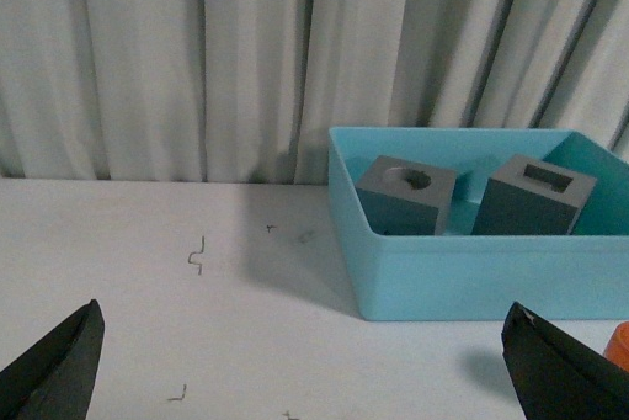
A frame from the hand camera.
1. What's the horizontal offset of the blue box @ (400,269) from the tool tip in this view, in mm?
120 millimeters to the right
2. What's the approach distance from the fingertips to the blue box, in mm?
around 255 millimeters
